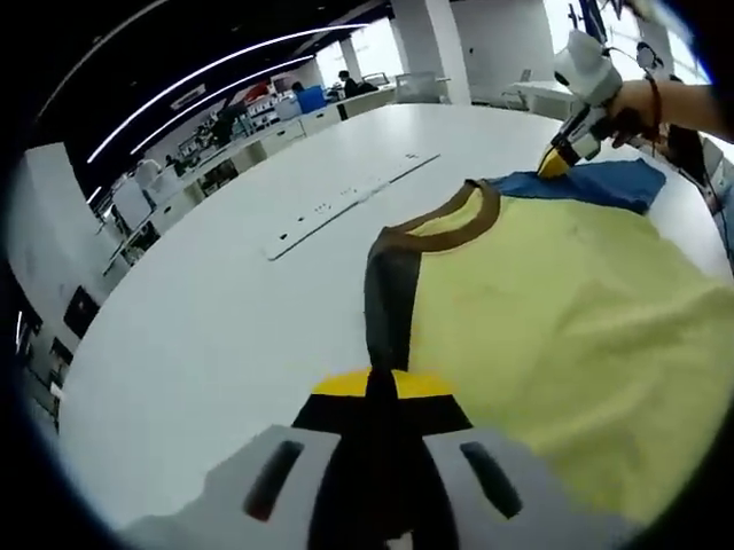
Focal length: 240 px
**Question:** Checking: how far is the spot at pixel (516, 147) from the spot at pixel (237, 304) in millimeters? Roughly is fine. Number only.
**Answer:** 453

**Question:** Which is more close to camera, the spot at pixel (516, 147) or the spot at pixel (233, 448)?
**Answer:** spot at pixel (233, 448)

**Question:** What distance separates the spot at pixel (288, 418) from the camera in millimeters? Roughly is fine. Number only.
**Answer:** 125

